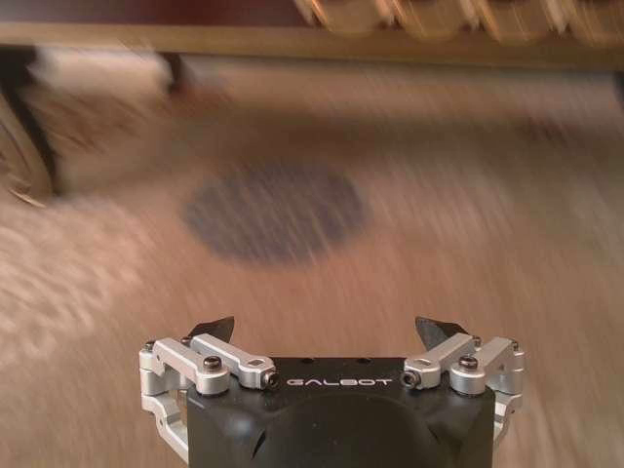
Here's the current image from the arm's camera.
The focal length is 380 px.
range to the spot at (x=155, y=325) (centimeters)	52
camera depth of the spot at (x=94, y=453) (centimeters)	38
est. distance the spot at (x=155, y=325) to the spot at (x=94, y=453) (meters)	0.17
